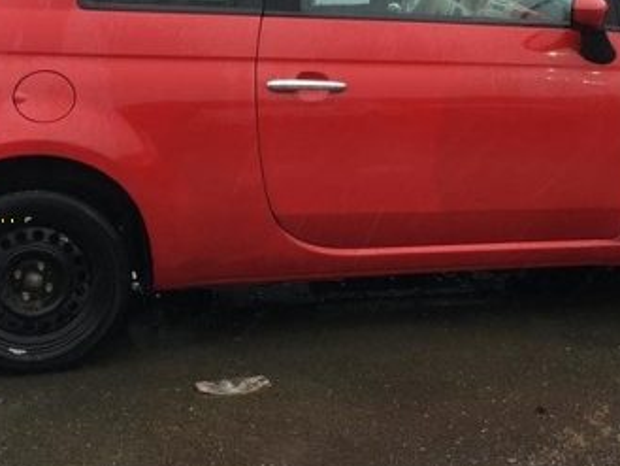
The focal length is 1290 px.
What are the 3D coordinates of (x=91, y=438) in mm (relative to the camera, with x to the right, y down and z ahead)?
(-680, 637, 4123)

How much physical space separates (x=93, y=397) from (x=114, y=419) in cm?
20

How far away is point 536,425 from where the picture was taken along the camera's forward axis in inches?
165

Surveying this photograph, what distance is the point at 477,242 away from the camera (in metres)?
4.72

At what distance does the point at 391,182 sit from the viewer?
4536 mm

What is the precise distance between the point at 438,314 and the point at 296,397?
0.96 meters

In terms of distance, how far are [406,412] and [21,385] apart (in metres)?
1.32

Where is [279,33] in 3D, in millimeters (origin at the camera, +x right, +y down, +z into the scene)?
(-105, -687, 4401)

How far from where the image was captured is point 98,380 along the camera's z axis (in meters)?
4.55

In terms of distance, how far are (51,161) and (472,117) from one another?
146 cm

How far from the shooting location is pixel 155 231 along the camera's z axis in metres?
4.45

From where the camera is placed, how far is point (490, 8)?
4.63m

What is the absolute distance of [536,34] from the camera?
15.1ft

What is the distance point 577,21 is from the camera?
4.54 m

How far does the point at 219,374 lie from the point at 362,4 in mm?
1397

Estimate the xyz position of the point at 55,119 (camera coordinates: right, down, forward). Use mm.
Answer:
(-834, -372, 4249)

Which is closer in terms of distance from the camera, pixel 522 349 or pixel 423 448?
pixel 423 448

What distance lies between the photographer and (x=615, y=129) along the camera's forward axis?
4.66 meters

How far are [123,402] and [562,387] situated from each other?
150cm

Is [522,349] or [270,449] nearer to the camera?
[270,449]
